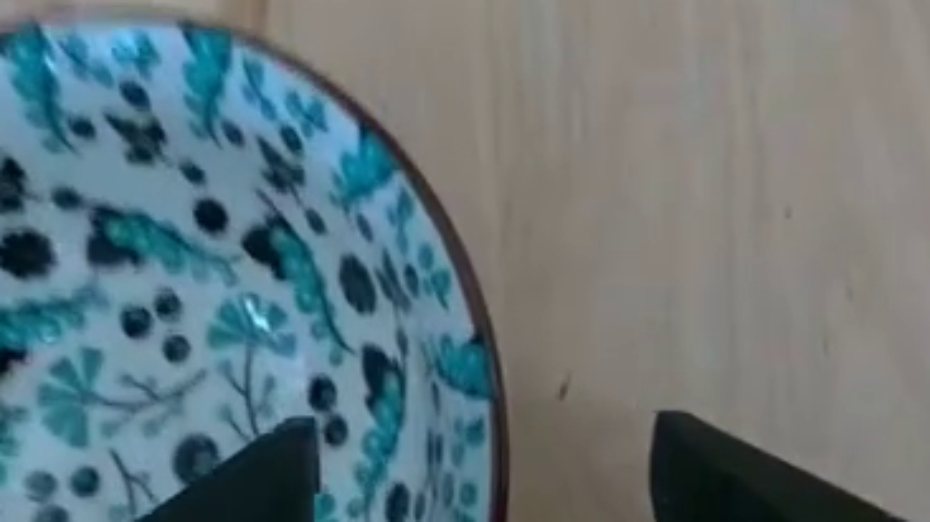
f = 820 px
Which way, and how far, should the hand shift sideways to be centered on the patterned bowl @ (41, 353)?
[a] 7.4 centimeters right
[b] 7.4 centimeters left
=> b
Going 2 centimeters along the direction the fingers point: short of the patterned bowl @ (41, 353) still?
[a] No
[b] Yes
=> b
